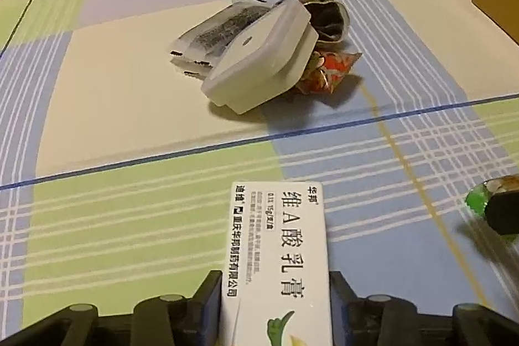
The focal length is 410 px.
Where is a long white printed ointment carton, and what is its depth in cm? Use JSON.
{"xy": [276, 345], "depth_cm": 12.6}
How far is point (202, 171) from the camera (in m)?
0.225
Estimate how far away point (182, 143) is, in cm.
23.8
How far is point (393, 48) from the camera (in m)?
0.303
